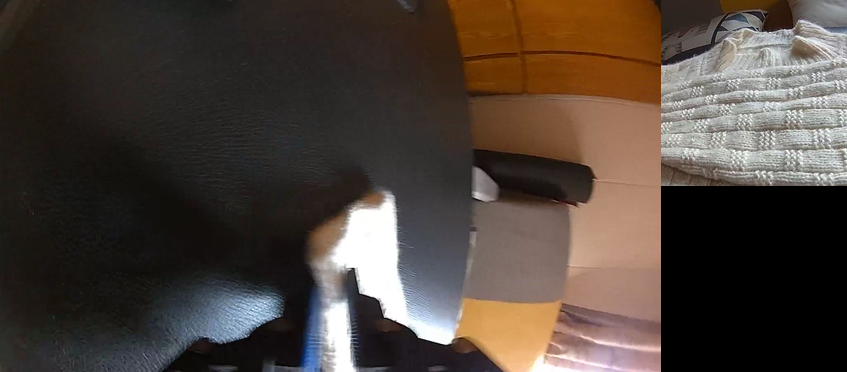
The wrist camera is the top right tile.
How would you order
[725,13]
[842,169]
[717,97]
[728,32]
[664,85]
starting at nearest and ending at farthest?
[842,169]
[717,97]
[664,85]
[728,32]
[725,13]

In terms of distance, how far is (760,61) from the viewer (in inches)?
8.55

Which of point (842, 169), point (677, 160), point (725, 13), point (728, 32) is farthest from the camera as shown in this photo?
point (725, 13)

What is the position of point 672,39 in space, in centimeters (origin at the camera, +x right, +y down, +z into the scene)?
(-29.4, -20.9, 71.1)

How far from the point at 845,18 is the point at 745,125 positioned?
19.16 inches

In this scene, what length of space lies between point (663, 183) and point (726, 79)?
10.8 cm

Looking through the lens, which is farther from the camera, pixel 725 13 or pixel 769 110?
pixel 725 13

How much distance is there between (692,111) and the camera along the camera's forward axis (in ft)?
0.59

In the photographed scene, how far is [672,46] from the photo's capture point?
2.193ft

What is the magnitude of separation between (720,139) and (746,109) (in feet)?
0.10

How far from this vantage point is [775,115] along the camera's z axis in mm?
148

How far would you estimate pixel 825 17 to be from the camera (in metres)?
0.52

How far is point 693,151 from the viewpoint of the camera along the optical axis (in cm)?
14.4

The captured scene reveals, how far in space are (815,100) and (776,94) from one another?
3.3 cm

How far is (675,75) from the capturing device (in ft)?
0.84

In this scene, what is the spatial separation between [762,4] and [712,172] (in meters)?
0.74

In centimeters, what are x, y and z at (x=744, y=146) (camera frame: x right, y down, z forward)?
(-0.6, 3.6, 13.7)

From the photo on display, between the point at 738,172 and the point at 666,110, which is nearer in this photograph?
the point at 738,172

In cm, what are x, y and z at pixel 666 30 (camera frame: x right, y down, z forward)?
(-41.0, -32.0, 91.1)

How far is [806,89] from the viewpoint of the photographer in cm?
16.1

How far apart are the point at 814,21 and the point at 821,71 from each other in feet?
1.36

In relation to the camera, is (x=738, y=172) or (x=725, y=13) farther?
(x=725, y=13)

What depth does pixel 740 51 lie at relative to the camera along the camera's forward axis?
25.0 centimetres
